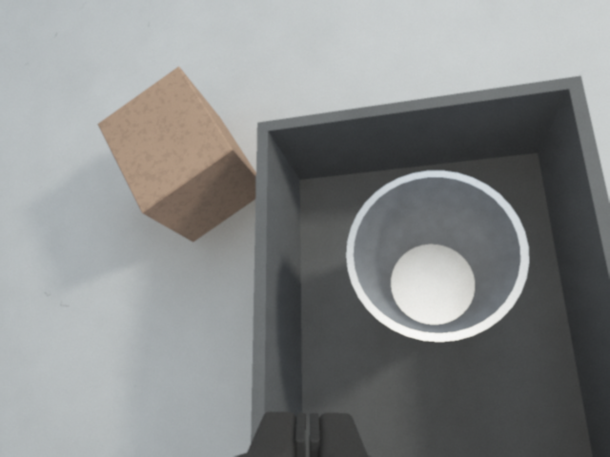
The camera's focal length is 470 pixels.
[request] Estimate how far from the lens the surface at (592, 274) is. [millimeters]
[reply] 207 mm
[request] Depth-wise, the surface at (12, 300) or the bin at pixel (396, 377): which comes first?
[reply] the bin at pixel (396, 377)
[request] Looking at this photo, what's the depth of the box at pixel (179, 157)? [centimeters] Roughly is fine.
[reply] 27 cm
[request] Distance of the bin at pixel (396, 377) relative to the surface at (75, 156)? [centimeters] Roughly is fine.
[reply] 29 cm
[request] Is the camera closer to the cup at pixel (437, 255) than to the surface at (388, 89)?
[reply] yep
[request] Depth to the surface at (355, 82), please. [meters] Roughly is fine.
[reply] 0.33 m
